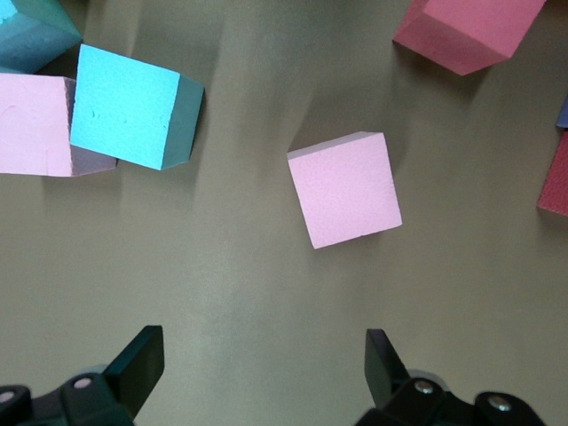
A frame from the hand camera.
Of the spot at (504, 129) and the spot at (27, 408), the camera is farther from the spot at (504, 129).
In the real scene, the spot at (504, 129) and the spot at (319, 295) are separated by 7.8 inches, point to point.
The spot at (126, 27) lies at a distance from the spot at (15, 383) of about 13.4 inches.
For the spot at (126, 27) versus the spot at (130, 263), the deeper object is the spot at (130, 263).
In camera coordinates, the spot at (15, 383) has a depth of 12.9 inches.
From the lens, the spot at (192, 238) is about 11.4 inches away.
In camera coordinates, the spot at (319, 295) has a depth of 11.8 inches.
